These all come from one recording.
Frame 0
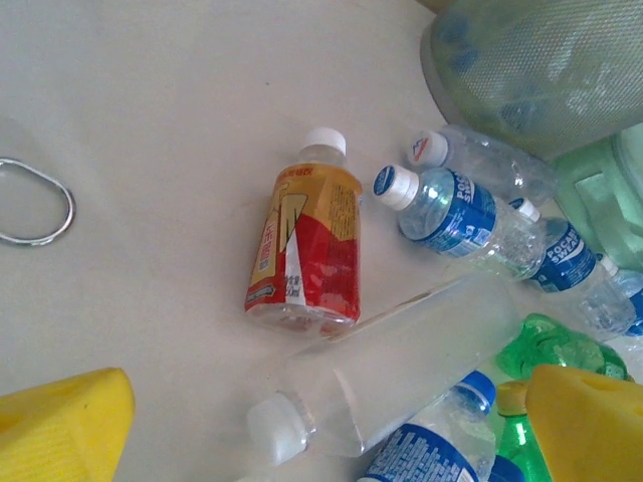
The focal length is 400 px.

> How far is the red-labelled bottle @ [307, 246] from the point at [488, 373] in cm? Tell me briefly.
That's roughly 21.8 cm.
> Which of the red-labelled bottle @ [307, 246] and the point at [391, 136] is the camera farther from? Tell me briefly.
Farther: the point at [391, 136]
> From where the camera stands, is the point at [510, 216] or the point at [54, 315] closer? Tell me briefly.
The point at [54, 315] is closer to the camera.
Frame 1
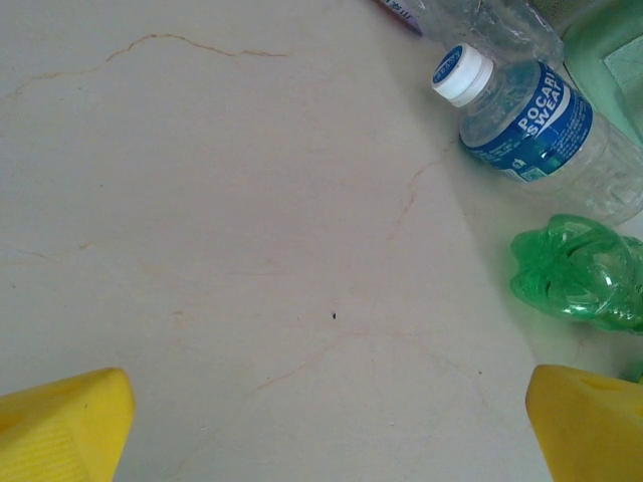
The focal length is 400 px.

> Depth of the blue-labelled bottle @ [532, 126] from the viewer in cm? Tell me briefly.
Its depth is about 21.9 cm.
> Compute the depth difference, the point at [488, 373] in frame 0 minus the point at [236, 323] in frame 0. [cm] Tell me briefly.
by 9.5 cm
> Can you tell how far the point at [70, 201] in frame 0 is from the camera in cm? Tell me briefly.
About 20.6 cm from the camera.
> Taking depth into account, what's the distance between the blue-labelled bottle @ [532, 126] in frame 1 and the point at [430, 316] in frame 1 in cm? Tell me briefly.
12.1 cm
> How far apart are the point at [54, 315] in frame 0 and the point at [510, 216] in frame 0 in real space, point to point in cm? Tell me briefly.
Estimated: 31.4 cm.
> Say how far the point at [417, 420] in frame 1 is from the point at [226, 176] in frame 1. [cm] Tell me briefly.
I'd say 14.9 cm.
